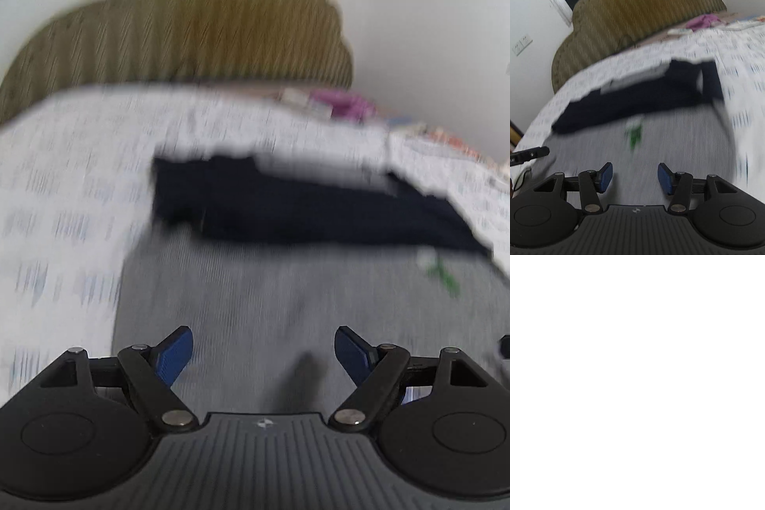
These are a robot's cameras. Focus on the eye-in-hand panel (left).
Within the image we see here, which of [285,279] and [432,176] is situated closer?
[285,279]

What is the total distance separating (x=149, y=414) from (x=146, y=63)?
98.5 cm

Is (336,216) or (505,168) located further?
(505,168)

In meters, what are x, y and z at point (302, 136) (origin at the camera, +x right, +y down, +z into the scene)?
(0.080, -0.203, 0.471)

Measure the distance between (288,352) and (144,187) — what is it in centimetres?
21.0

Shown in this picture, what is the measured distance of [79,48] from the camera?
0.54m

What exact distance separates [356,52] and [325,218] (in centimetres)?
208.0

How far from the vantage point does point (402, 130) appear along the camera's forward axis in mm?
1040

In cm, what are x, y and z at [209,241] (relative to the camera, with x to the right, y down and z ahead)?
(-3.4, -1.0, 21.7)

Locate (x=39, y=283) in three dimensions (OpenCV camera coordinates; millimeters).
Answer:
(-148, 18, 161)

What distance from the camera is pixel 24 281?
159 millimetres

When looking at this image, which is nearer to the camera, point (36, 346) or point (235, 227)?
point (36, 346)

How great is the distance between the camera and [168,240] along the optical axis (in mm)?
207

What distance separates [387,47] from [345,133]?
1.66 meters

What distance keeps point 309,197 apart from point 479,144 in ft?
6.32

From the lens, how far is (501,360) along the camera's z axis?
0.17 meters

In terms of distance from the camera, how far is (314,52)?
1.31 metres

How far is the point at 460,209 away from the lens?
40.7 centimetres

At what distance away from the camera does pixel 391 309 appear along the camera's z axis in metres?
0.20

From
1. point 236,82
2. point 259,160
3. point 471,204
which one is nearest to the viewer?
point 259,160

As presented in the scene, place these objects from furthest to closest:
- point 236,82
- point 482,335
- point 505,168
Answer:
point 236,82 → point 505,168 → point 482,335

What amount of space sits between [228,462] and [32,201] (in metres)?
0.29

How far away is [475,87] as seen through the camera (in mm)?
1255
